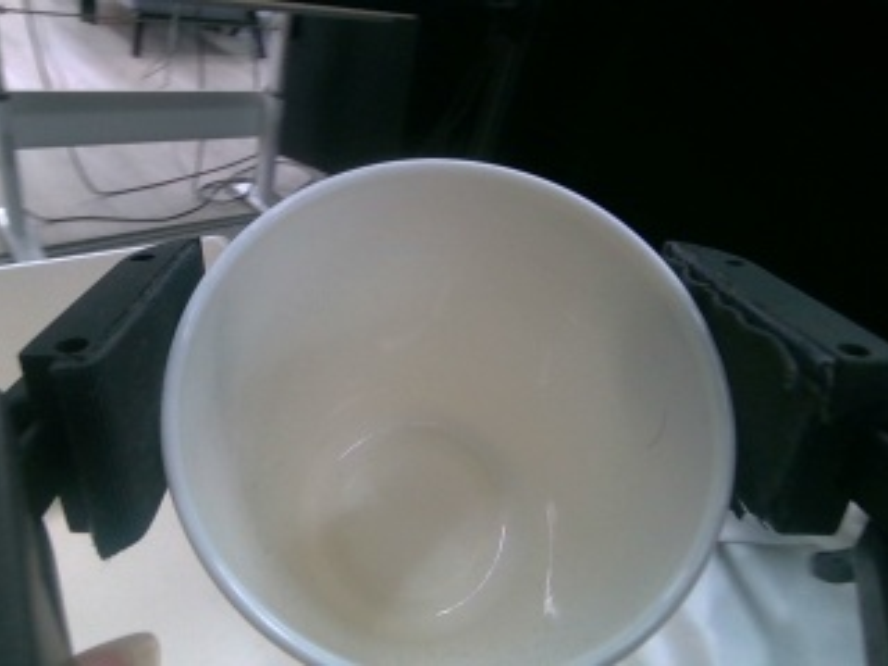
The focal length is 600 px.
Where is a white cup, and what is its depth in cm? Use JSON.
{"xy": [445, 417], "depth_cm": 12.9}
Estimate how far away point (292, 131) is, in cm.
202.2
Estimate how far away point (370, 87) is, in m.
1.818
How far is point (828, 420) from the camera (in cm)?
7.1
